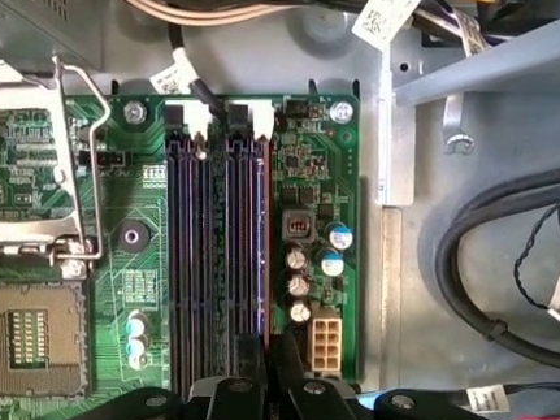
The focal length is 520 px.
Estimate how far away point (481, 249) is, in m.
0.20
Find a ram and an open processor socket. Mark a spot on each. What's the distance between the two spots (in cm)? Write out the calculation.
Ram: at (263, 251), depth ~ 16.7 cm
Open processor socket: at (29, 334), depth ~ 18.3 cm
Gap in the image plane ~ 8.9 cm
Depth gap = 18.3 - 16.7 = 1.6 cm
Straight-line distance = sqrt(gap in the image plane**2 + depth gap**2) = sqrt(8.9**2 + 1.6**2) = 9.0 cm
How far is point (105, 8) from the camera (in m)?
0.19
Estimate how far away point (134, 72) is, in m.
0.19
